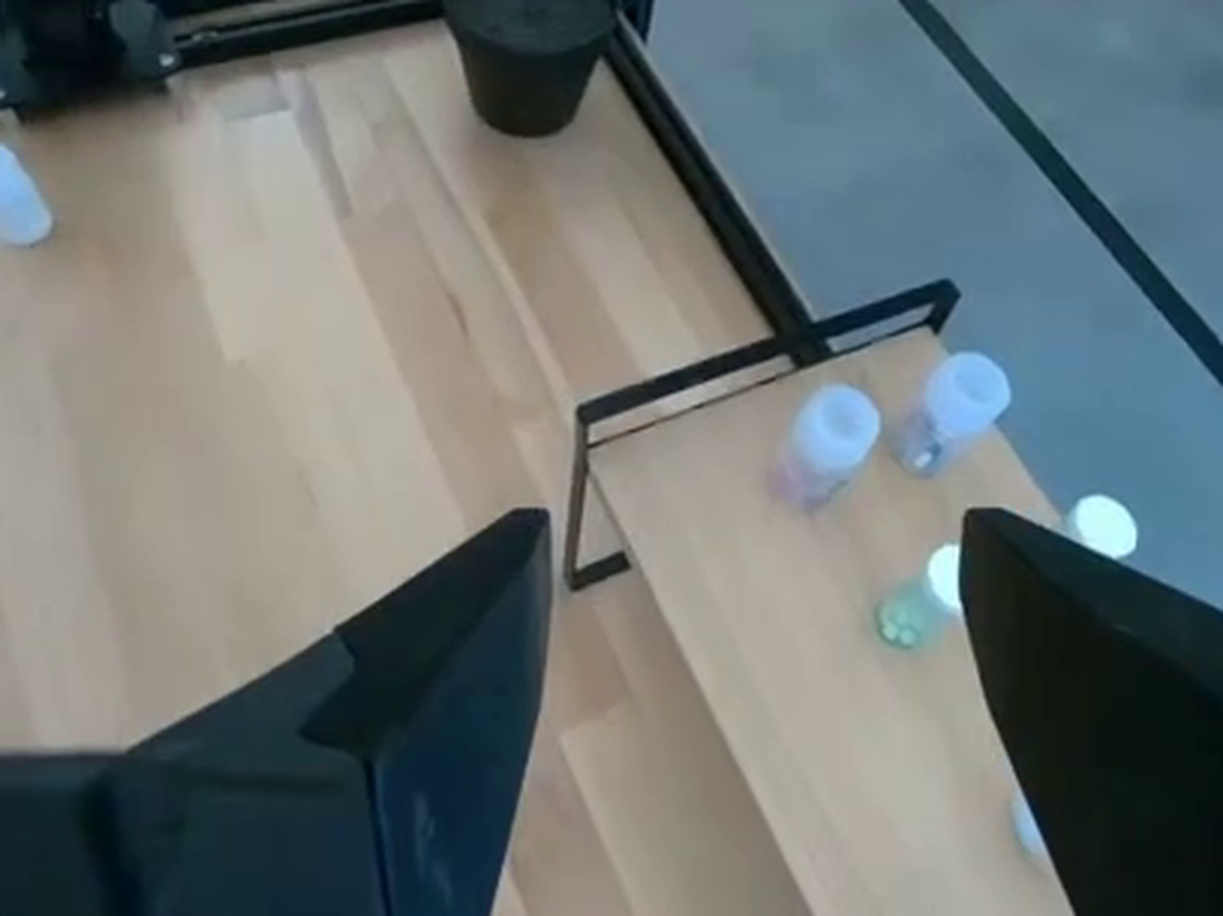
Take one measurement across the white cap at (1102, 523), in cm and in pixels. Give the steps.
Physical span ≈ 2.9 cm
Endpoints: (1073, 509), (1137, 541)
Span in pixels = √((1137 - 1073)² + (541 - 509)²) = 72 px
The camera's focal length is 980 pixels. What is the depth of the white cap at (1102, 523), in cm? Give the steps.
Distance from the camera = focal length × physical span / span in pixels = 980 × 2.9 / 72 = 39.5 cm
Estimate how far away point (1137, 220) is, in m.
1.98
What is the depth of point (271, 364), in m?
0.60
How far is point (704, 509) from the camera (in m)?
0.43
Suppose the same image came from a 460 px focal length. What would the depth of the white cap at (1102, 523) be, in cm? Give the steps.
Distance from the camera = focal length × physical span / span in pixels = 460 × 2.9 / 72 = 18.5 cm
